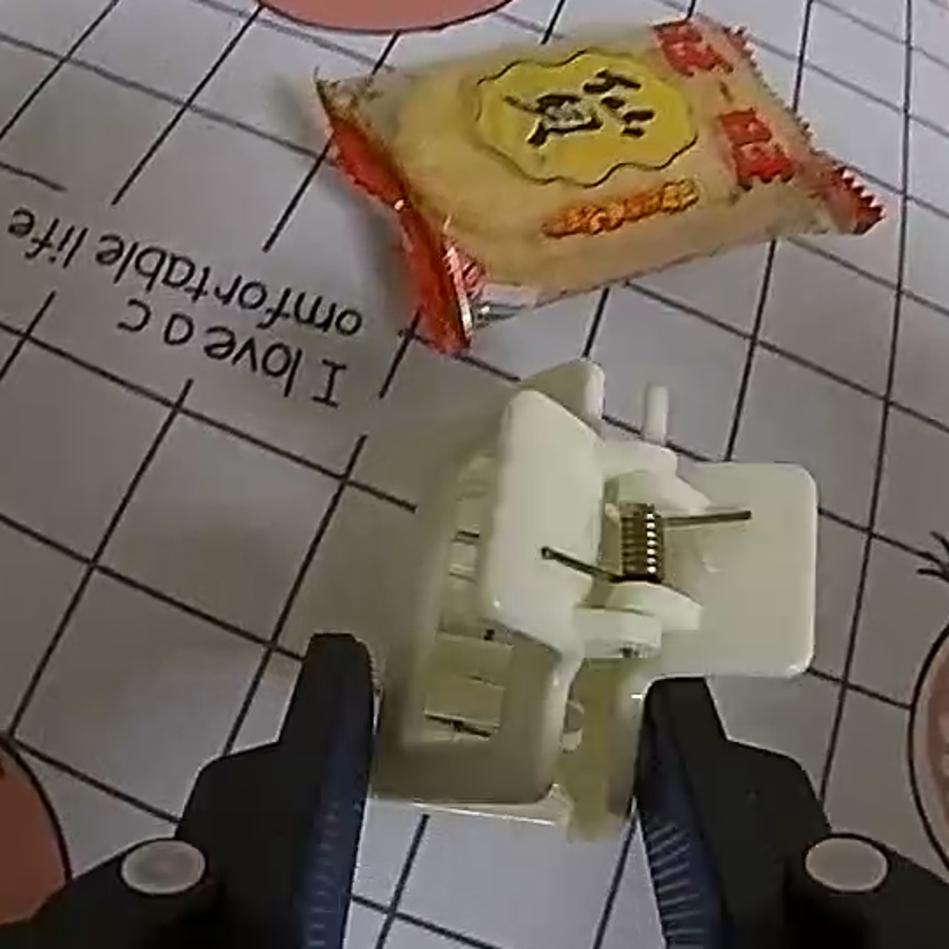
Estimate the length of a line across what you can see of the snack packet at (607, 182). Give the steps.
Actual size ≈ 4.3 cm
Opposite edges: (565, 39), (635, 274)
Size in pixels = √((635 - 565)² + (274 - 39)²) = 245 px
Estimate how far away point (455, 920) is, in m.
0.13
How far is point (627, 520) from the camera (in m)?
0.11
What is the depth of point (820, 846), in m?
0.08
